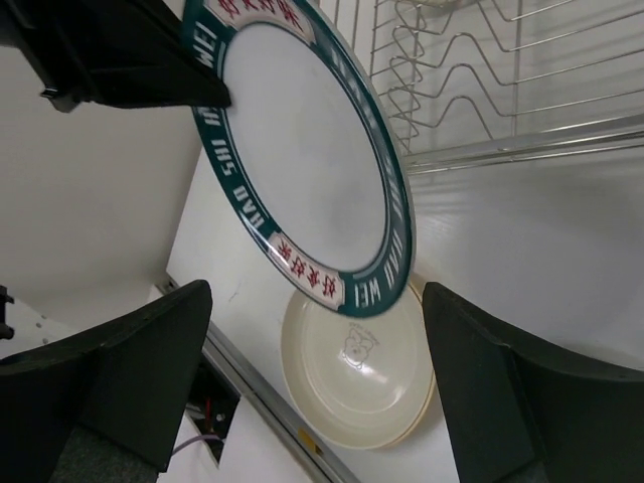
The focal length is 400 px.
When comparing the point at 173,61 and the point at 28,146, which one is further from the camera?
the point at 28,146

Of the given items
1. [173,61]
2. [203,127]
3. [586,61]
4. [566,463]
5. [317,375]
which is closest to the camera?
[566,463]

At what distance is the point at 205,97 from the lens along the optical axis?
0.229 metres

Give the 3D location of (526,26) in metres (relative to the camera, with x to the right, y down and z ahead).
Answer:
(0.184, -0.199, 0.367)

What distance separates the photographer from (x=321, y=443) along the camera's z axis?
18.37 inches

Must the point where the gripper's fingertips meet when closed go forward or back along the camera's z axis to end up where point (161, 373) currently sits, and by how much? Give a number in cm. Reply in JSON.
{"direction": "back", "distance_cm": 4.2}

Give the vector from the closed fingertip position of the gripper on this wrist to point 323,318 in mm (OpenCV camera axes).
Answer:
(-3, 75, 315)

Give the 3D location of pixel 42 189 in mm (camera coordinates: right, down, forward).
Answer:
(-491, -83, 665)

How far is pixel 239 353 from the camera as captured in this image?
607mm

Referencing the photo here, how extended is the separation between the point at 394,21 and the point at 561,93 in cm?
23.8

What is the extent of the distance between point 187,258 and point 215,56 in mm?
621

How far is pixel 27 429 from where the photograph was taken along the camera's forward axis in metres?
0.061

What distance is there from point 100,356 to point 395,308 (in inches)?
13.73

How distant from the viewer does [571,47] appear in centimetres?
33.7

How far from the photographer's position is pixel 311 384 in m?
0.460

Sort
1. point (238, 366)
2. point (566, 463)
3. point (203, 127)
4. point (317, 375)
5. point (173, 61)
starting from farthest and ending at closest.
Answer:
1. point (238, 366)
2. point (317, 375)
3. point (203, 127)
4. point (173, 61)
5. point (566, 463)

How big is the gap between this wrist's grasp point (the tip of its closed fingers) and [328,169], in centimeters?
7.4

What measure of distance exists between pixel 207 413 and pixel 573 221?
1.894ft

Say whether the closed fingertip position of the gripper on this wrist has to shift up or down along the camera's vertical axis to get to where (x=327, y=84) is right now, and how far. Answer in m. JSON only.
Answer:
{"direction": "up", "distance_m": 0.086}

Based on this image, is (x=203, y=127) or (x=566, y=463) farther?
(x=203, y=127)

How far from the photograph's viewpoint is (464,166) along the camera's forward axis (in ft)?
1.284

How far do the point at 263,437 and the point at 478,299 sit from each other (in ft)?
1.161

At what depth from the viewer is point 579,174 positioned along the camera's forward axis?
1.045 feet

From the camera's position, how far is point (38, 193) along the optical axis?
2.177ft

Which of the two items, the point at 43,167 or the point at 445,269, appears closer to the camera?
the point at 445,269

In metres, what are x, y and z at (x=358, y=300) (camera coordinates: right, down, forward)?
(0.015, 0.033, 0.211)

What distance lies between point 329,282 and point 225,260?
18.62 inches
